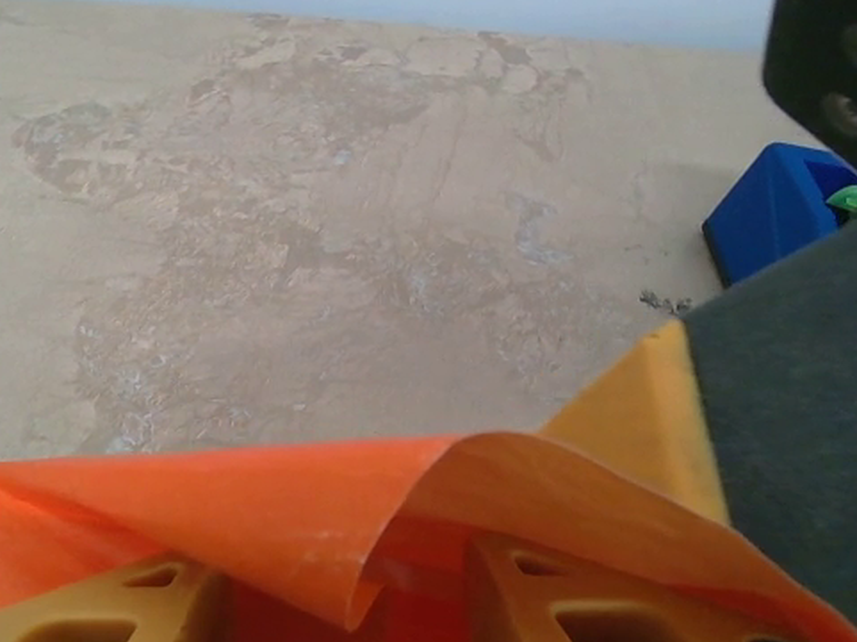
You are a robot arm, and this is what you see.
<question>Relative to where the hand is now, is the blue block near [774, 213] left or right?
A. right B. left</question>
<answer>A. right</answer>
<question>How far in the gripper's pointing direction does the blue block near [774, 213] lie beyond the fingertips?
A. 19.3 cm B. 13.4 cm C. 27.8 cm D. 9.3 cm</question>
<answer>C. 27.8 cm</answer>
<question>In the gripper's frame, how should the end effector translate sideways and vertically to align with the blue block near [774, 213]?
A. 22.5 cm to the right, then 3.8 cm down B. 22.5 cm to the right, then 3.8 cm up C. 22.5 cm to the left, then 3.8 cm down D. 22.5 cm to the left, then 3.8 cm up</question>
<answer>A. 22.5 cm to the right, then 3.8 cm down</answer>
